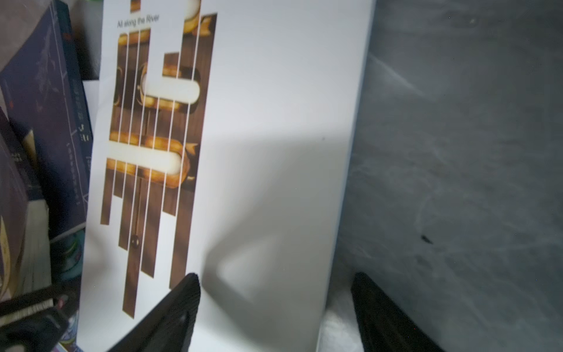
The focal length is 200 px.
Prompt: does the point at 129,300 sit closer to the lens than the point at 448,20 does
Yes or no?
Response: no

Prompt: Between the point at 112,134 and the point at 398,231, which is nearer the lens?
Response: the point at 398,231

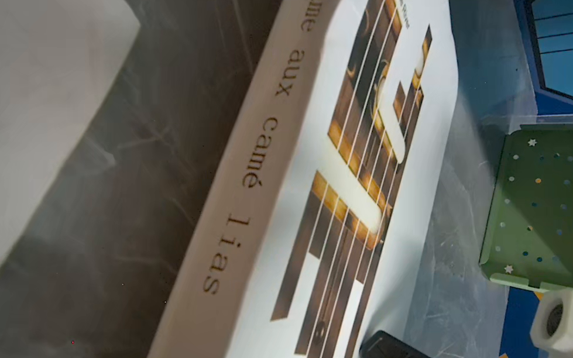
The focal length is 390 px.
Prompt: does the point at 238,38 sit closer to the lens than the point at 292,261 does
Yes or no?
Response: no

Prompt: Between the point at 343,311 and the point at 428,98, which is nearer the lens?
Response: the point at 343,311

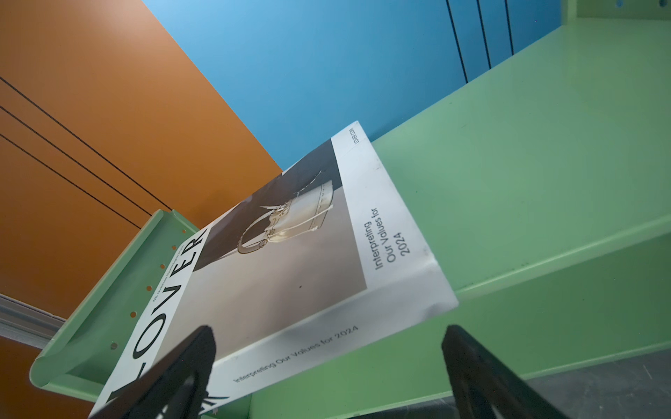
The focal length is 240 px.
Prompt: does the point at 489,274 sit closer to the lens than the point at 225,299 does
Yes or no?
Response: yes

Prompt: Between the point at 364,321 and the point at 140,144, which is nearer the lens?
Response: the point at 364,321

